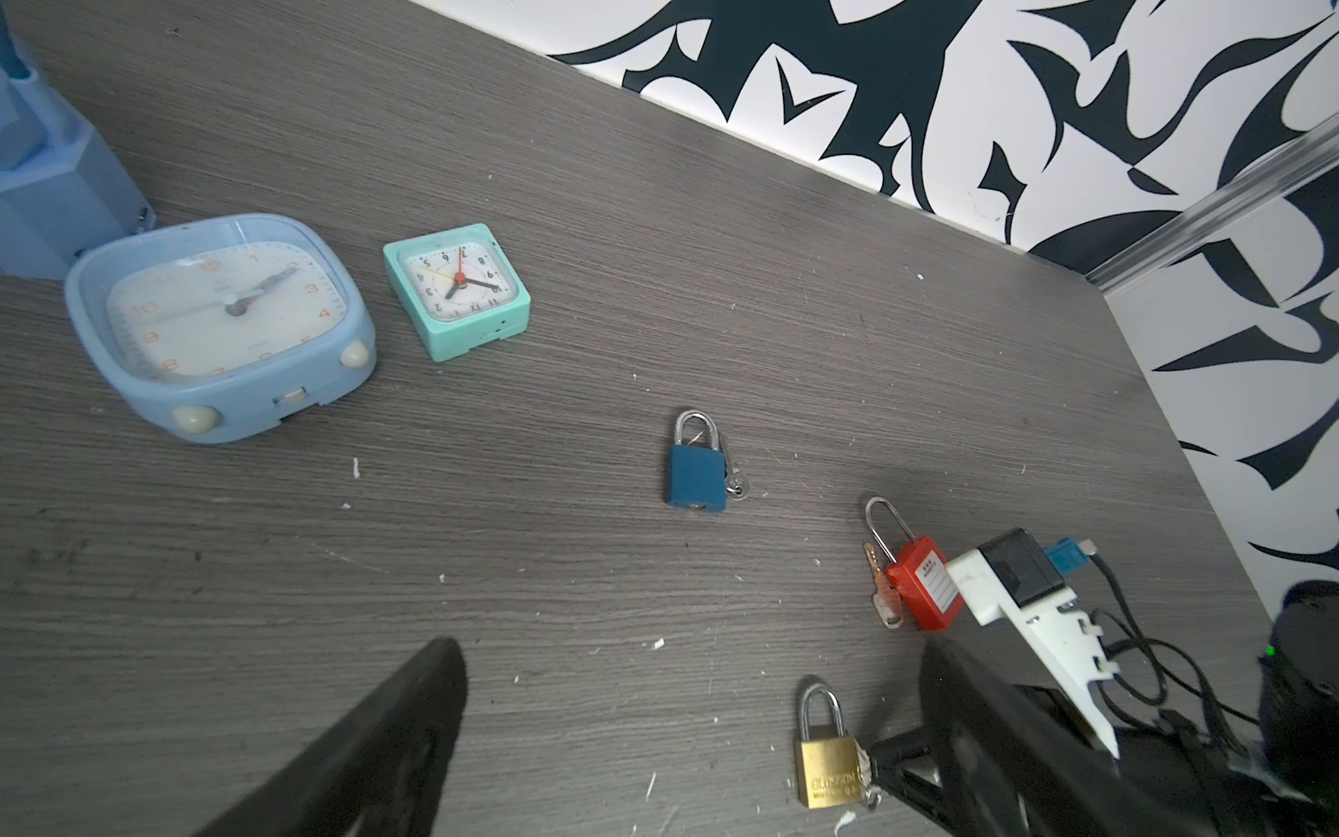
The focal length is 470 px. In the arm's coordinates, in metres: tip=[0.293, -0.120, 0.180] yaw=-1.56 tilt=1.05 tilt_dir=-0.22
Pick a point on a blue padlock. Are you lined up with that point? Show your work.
Blue padlock: pixel (694, 463)
Going straight down, the gripper lands at: (550, 689)
Gap right in the image ≈ 0.070 m
Gap up in the image ≈ 0.115 m
Image right, in the arm's axes = (cos(yaw), sin(yaw)) = (cos(-1.56), sin(-1.56)) = (0.011, -1.000)
Image up, in the arm's axes = (-sin(yaw), cos(yaw)) = (1.000, 0.011)
Move = gap right × image right + gap up × image up = 0.070 × (0.011, -1.000) + 0.115 × (1.000, 0.011) = (0.116, -0.069) m
New position = tip + move = (0.293, -0.120) + (0.116, -0.069) = (0.409, -0.189) m
Length of the move = √(0.116² + (-0.069)²) = 0.135 m
Lined up (within 0.02 m)? 0.135 ≥ 0.02, so no
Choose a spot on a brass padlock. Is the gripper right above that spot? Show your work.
Brass padlock: pixel (825, 759)
Going straight down, the gripper lands at: (550, 689)
Gap right in the image ≈ 0.149 m
Gap up in the image ≈ -0.032 m
Image right, in the arm's axes = (cos(yaw), sin(yaw)) = (cos(-1.56), sin(-1.56)) = (0.011, -1.000)
Image up, in the arm's axes = (-sin(yaw), cos(yaw)) = (1.000, 0.011)
Move = gap right × image right + gap up × image up = 0.149 × (0.011, -1.000) + (-0.032) × (1.000, 0.011) = (-0.030, -0.149) m
New position = tip + move = (0.293, -0.120) + (-0.030, -0.149) = (0.263, -0.269) m
Length of the move = √((-0.030)² + (-0.149)²) = 0.152 m
Lined up (within 0.02 m)? 0.152 ≥ 0.02, so no
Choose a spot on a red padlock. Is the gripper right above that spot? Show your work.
Red padlock: pixel (918, 573)
Going straight down, the gripper lands at: (550, 689)
Gap right in the image ≈ 0.232 m
Gap up in the image ≈ 0.063 m
Image right, in the arm's axes = (cos(yaw), sin(yaw)) = (cos(-1.56), sin(-1.56)) = (0.011, -1.000)
Image up, in the arm's axes = (-sin(yaw), cos(yaw)) = (1.000, 0.011)
Move = gap right × image right + gap up × image up = 0.232 × (0.011, -1.000) + 0.063 × (1.000, 0.011) = (0.066, -0.231) m
New position = tip + move = (0.293, -0.120) + (0.066, -0.231) = (0.359, -0.351) m
Length of the move = √(0.066² + (-0.231)²) = 0.240 m
Lined up (within 0.02 m)? 0.240 ≥ 0.02, so no
